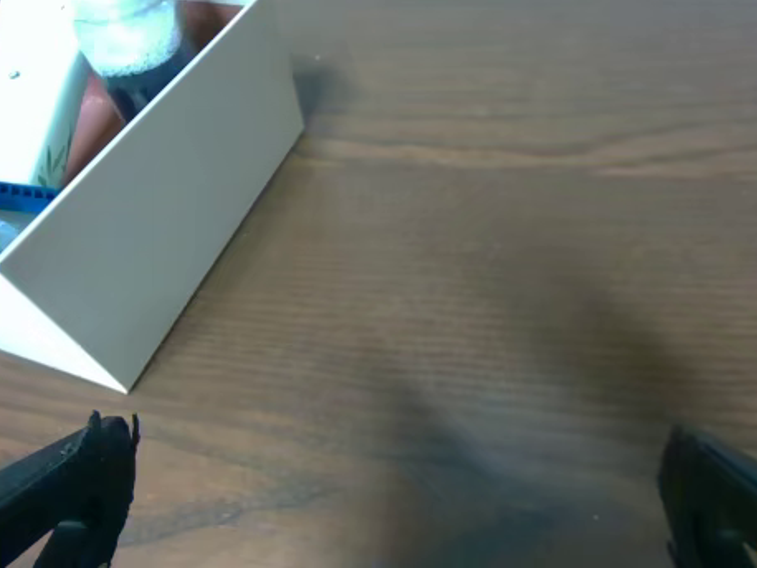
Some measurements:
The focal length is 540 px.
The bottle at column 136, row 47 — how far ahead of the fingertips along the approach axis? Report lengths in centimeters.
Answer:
17.2 centimeters
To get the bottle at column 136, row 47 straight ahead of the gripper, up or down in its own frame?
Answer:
up
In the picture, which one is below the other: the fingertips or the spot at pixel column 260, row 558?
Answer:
the spot at pixel column 260, row 558
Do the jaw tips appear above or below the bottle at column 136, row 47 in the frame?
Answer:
below
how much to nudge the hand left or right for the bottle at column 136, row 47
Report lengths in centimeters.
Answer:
left: 11.0 centimeters
